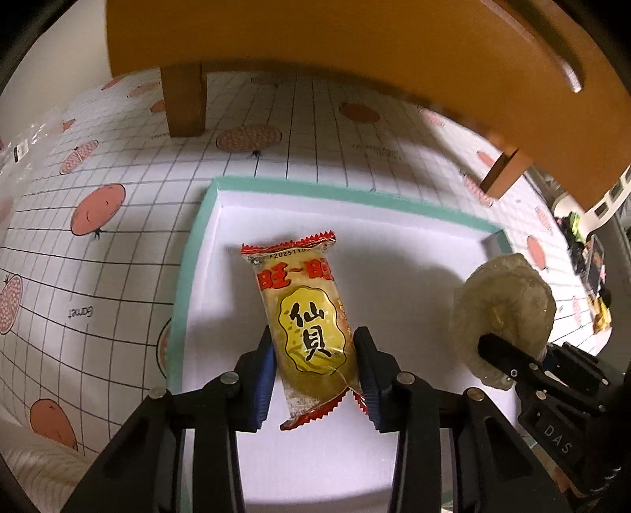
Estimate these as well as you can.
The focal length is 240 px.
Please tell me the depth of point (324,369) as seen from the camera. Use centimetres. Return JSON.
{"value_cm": 9.9}
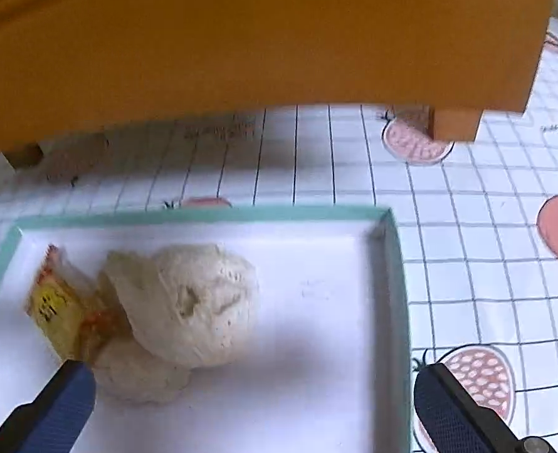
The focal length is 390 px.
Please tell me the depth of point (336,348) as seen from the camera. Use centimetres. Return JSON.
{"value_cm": 20.3}
